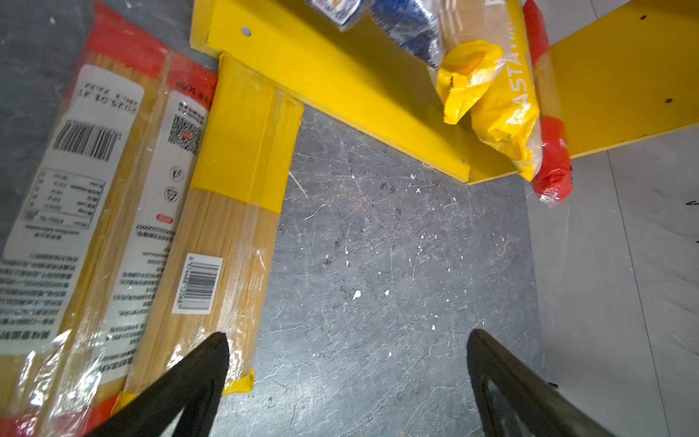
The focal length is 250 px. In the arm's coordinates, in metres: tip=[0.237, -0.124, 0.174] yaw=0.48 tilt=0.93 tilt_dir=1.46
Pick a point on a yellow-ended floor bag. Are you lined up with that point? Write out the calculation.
Yellow-ended floor bag: at (226, 234)
Spot straight below the gripper: (247, 312)
Offset right in the picture: about -0.023 m
Offset up in the picture: about 0.058 m
Picture right, in the arm's axes = (cos(yaw), sin(yaw)) = (cos(0.48), sin(0.48)) = (0.887, 0.462)
Picture up, in the arm's axes = (-sin(yaw), cos(yaw)) = (-0.462, 0.887)
Move = offset right * picture right + offset up * picture up = -0.023 * (0.887, 0.462) + 0.058 * (-0.462, 0.887) = (-0.047, 0.041) m
Goal = tip + move = (0.237, -0.124) + (-0.047, 0.041) = (0.190, -0.083) m
Distance to move = sqrt((-0.047)^2 + 0.041^2) = 0.062 m
Lined up (within 0.02 m)? 0.062 >= 0.02, so no
